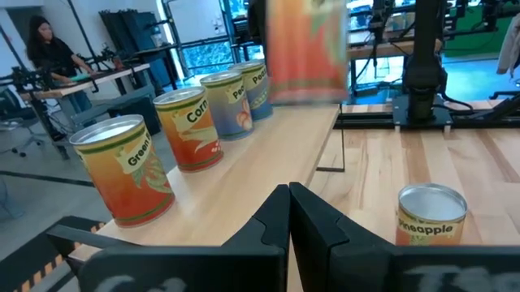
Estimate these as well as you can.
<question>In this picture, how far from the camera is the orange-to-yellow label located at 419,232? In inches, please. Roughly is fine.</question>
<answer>About 11 in.</answer>
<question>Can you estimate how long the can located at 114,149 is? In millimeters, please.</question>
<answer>Probably 113 mm.</answer>
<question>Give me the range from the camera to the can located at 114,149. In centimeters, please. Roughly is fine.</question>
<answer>The can located at 114,149 sits about 23 cm away.</answer>
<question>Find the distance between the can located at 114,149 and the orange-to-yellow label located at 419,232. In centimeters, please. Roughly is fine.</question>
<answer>Somewhere around 33 cm.</answer>
